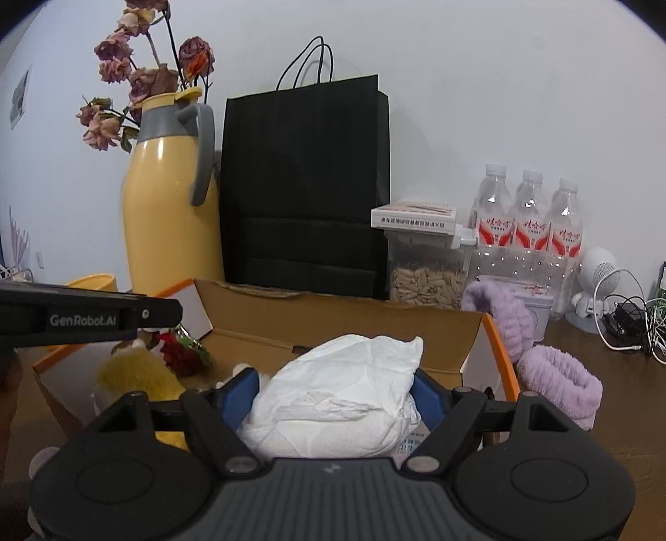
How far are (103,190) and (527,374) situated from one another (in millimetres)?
1026

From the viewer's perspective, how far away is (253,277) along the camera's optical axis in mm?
471

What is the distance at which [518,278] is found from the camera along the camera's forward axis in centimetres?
40.2

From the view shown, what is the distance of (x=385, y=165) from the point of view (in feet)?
1.240

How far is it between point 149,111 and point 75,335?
354mm

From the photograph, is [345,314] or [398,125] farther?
[398,125]

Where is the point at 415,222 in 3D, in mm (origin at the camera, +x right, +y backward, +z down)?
(90, -324, -86)

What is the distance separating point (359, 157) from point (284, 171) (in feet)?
0.367

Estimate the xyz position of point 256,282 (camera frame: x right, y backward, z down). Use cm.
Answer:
(-11.9, -47.2, -2.8)

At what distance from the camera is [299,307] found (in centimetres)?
31.1

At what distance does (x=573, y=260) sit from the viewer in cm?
36.1

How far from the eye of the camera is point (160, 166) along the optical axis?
30.0cm

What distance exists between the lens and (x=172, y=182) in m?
0.309

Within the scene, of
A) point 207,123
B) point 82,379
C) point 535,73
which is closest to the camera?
point 82,379

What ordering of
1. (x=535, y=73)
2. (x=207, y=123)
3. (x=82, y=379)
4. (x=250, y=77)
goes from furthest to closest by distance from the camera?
(x=250, y=77) > (x=535, y=73) > (x=207, y=123) > (x=82, y=379)

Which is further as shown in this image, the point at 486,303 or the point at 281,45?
the point at 281,45

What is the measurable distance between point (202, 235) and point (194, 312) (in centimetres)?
9.6

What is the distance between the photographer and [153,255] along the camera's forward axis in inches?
12.93

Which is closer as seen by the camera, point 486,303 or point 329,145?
point 486,303

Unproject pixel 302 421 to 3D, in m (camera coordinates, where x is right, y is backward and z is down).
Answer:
(-0.011, -0.105, 0.043)

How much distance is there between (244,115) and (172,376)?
1.317 feet

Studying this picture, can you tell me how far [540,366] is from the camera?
21.6cm

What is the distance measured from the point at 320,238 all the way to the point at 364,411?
33.2 cm
